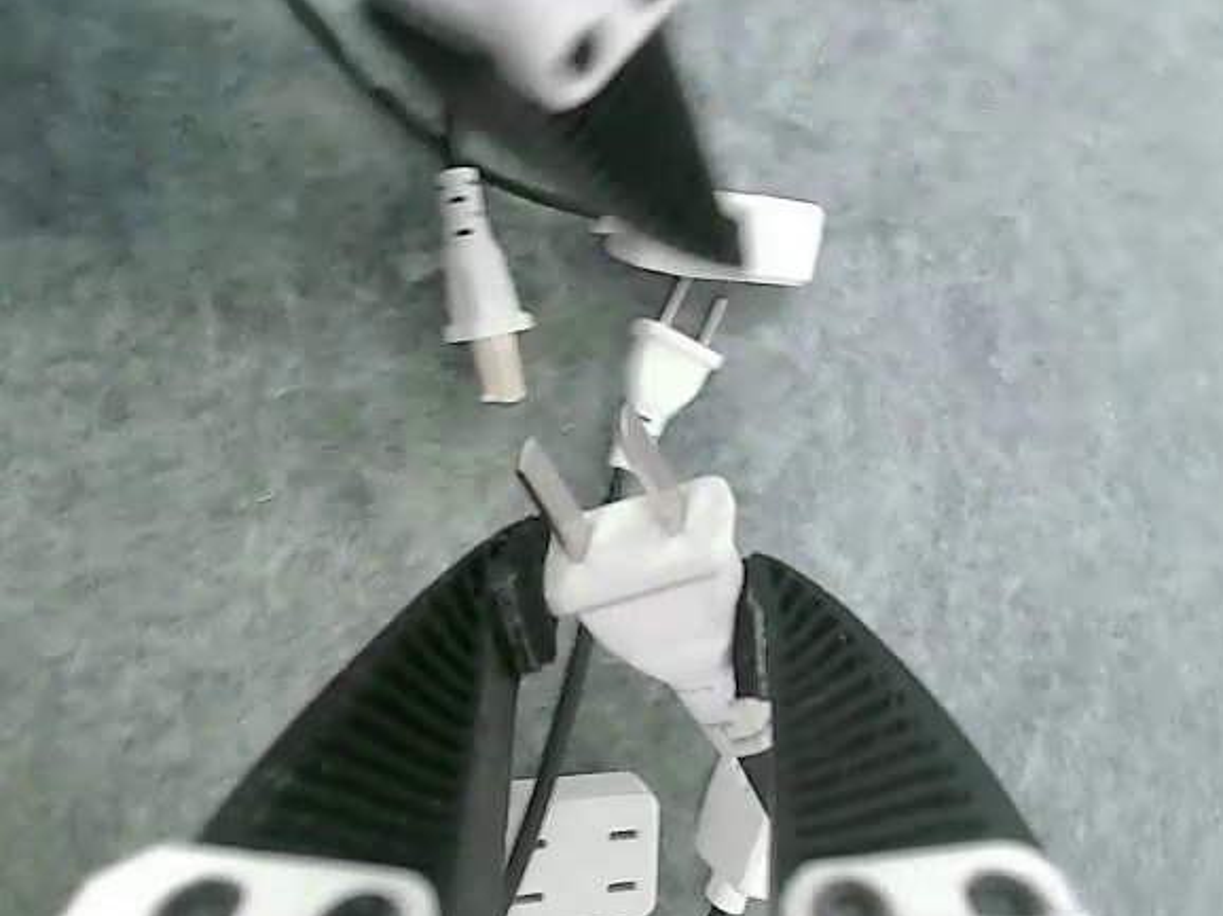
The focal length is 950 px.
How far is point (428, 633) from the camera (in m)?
0.107
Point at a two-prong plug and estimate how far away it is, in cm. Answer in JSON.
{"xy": [633, 568], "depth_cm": 11.8}
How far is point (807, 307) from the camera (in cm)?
27.9
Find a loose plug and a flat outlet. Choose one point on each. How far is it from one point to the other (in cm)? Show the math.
Loose plug: at (485, 292), depth ≈ 21.2 cm
Flat outlet: at (576, 843), depth ≈ 21.8 cm
Gap in the image plane ≈ 12.6 cm
Depth gap = 21.8 - 21.2 = 0.6 cm
Distance = √(gap in the image plane² + depth gap²) = √(12.6² + 0.6²) = 12.6 cm
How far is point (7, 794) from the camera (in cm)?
18.3
